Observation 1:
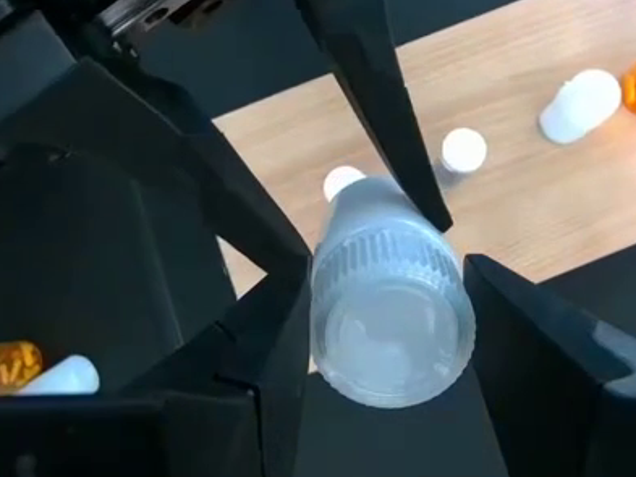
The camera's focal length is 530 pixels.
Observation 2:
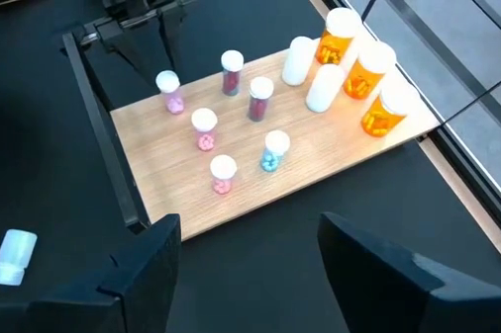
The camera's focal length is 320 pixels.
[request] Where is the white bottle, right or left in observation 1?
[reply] right
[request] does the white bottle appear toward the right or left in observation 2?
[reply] right
